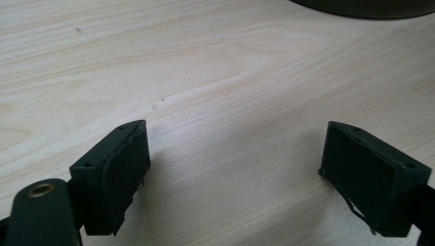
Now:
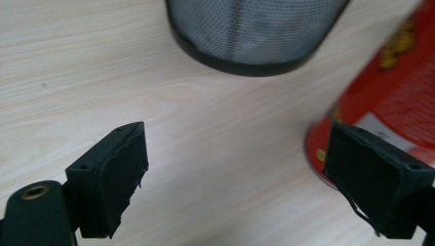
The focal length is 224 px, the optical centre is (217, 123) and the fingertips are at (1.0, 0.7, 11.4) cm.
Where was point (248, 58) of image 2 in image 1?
out of view
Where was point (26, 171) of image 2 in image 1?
[57, 150]
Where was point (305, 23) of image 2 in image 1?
out of view
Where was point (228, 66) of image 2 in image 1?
[335, 5]
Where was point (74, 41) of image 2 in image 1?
out of view
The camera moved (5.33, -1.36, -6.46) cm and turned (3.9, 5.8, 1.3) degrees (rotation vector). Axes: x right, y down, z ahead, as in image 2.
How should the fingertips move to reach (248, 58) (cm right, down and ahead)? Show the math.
Same point in image 1: out of view, so can't triangulate
Estimated depth ≈ 20.8 cm
Right of the camera = (x - centre x) * depth / focal length = (248 - 217) * 20.8 / 224 = 2.9 cm
Down from the camera = (y - centre y) * depth / focal length = (58 - 123) * 20.8 / 224 = -6.0 cm
Offset = (right, down, depth) - fingertips = (2.9, -6.0, 20.8) - (1.0, 0.7, 11.4) = (1.9, -6.7, 9.4) cm
If I closed now, would that point be between the fingertips? no
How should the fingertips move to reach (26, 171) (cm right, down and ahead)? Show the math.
Same point in image 1: (57, 150)
Lens distortion: small
With the camera's turn undone = (57, 150) rotated by (-3.9, -5.8, -1.3) degrees = (19, 173)
Parallax in x = 19 - 26 = -7 px, too small to triangulate
Estimated depth ≈ 16.2 cm
Right of the camera ≈ -14.0 cm
Down from the camera ≈ 3.6 cm
Offset = (right, down, depth) - fingertips = (-14.0, 3.6, 16.2) - (1.0, 0.7, 11.4) = (-15.0, 2.9, 4.8) cm
If I closed now, would that point be between the fingertips? no
